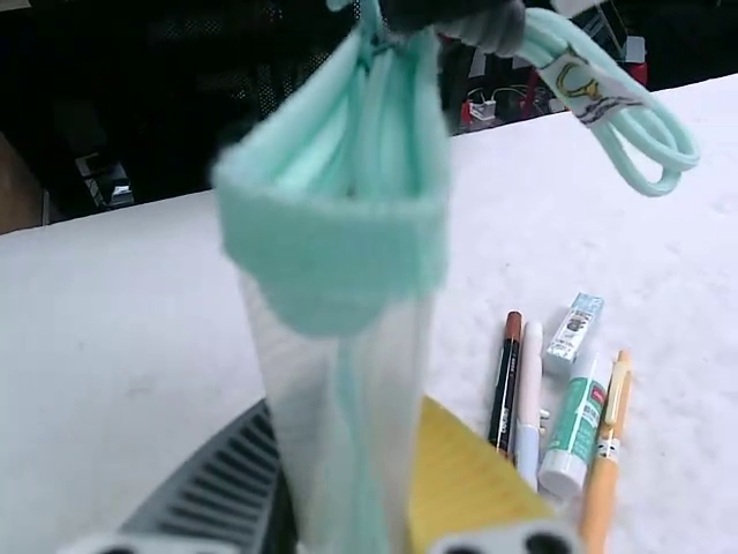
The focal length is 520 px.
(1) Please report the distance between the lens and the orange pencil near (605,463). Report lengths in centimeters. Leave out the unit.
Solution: 25
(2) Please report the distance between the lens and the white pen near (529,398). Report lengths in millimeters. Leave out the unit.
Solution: 285
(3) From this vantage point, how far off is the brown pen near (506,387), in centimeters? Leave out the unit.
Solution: 29
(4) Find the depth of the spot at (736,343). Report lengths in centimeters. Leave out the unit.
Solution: 31
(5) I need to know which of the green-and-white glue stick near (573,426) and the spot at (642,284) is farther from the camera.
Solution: spot at (642,284)
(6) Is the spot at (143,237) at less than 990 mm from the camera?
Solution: Yep
